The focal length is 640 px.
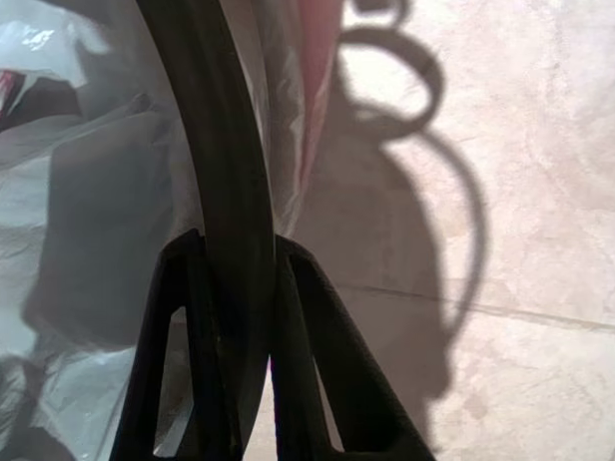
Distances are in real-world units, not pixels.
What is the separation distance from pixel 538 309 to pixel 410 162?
145mm

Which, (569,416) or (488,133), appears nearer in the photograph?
(488,133)

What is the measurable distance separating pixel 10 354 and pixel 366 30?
0.939 ft

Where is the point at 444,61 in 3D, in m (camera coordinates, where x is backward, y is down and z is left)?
(-0.390, -0.095, -0.074)

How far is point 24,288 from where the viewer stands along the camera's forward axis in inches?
6.16

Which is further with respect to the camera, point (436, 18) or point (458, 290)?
point (458, 290)

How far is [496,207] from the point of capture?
0.43 metres

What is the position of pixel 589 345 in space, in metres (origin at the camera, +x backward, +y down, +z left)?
(-0.487, 0.082, -0.194)

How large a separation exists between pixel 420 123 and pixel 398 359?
17.8 cm

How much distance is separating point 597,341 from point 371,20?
278 mm

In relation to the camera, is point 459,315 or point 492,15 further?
point 459,315

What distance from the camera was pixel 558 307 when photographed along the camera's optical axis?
0.47 meters

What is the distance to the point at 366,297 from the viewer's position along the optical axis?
461 millimetres

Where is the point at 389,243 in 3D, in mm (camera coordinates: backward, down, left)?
(-442, 10, -52)

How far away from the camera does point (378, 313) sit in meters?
0.47

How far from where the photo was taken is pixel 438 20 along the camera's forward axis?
379 millimetres

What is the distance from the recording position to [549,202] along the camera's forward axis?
1.424 ft

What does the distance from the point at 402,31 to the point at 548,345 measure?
0.815 feet

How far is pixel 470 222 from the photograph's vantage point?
438 mm

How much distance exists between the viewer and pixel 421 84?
0.40m

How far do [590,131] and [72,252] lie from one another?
345 millimetres
